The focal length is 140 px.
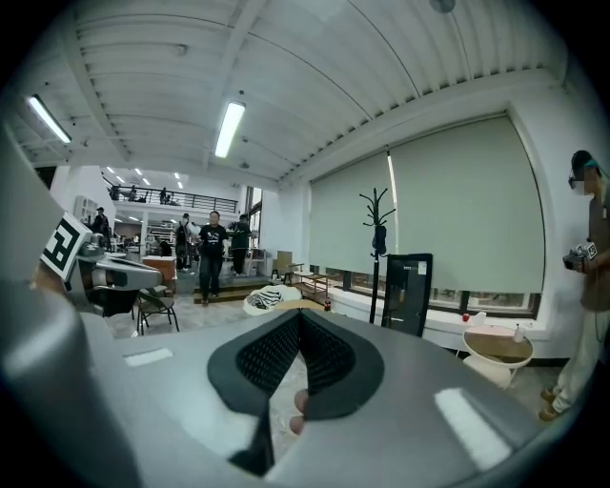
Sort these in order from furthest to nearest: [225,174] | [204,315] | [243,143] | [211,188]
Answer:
[211,188] → [225,174] → [243,143] → [204,315]

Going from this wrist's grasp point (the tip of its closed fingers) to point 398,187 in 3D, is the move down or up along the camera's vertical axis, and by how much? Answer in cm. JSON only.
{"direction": "up", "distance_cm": 67.8}

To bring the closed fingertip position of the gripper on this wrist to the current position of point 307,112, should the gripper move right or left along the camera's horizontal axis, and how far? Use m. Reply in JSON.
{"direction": "right", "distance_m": 0.068}

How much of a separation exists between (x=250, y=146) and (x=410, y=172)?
246.1cm

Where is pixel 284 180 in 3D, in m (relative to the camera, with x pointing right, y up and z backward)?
(-0.431, 1.346, -3.283)

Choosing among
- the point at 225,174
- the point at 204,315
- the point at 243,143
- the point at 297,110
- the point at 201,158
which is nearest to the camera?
the point at 297,110

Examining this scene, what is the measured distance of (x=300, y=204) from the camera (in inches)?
113.32

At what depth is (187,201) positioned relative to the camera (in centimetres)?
463.5

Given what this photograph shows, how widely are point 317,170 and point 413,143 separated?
5.418 feet

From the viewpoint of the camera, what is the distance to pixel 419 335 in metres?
0.82

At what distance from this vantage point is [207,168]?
2472mm

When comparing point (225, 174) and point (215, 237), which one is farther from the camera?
point (225, 174)

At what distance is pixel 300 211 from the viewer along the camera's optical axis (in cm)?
286.3

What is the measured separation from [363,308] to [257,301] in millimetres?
1442

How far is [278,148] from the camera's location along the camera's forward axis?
227.3 centimetres

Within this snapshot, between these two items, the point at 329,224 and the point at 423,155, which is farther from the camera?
the point at 329,224

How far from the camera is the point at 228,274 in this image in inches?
132.72

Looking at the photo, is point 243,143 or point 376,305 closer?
point 376,305

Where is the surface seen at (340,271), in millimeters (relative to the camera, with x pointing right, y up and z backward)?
(643, -574, -2359)

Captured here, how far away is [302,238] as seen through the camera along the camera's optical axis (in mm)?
2796

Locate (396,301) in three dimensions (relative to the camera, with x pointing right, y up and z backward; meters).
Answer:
(0.793, -0.548, -1.042)

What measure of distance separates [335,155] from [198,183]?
5.34 m

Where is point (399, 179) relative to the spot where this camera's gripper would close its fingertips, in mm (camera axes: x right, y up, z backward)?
(1230, 779, -1441)

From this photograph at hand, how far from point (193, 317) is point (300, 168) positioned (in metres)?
3.18

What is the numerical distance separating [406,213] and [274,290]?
2.10m

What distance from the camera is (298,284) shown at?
7.804ft

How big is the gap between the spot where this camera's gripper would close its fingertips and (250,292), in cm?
295.0
